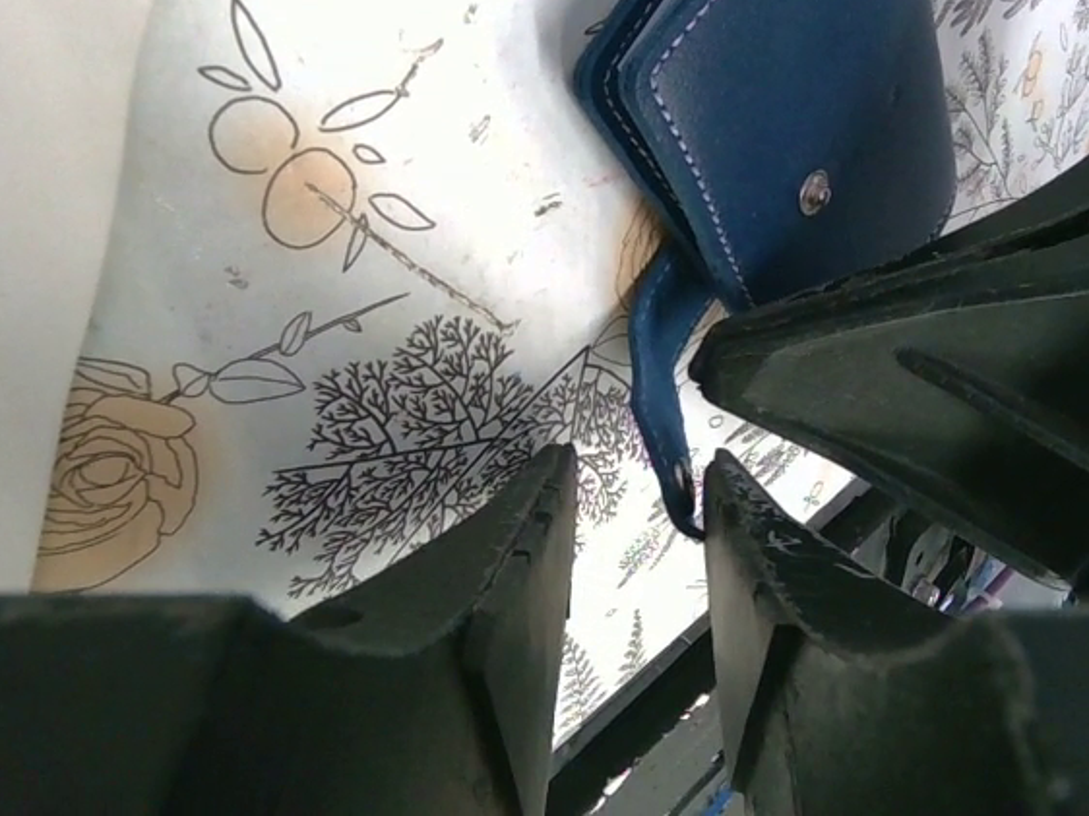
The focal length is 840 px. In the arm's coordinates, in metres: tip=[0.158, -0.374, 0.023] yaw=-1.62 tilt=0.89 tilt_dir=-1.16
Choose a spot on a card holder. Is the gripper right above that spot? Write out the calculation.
Card holder: at (760, 90)
Spot straight below the gripper: (583, 436)
Gap right in the picture ≈ 0.023 m
Gap up in the picture ≈ 0.062 m
Picture right, in the arm's axes = (cos(yaw), sin(yaw)) = (cos(-1.62), sin(-1.62)) = (-0.049, -0.999)
Picture up, in the arm's axes = (-sin(yaw), cos(yaw)) = (0.999, -0.049)
Move = gap right · picture right + gap up · picture up = 0.023 · (-0.049, -0.999) + 0.062 · (0.999, -0.049) = (0.061, -0.026) m
Goal = tip + move = (0.158, -0.374) + (0.061, -0.026) = (0.219, -0.400) m
Distance to move = √(0.061² + (-0.026)²) = 0.066 m
Lined up (within 0.02 m)? 0.066 ≥ 0.02, so no
